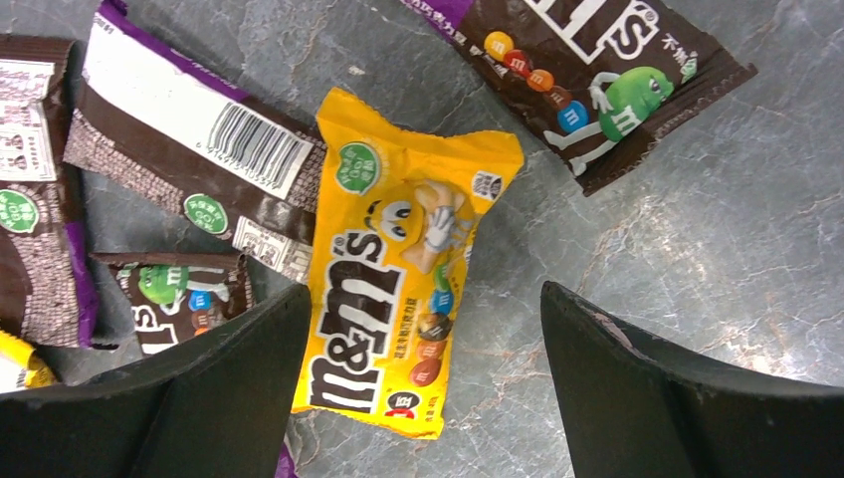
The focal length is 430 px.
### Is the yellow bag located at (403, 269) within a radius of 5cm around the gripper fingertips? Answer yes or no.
Yes

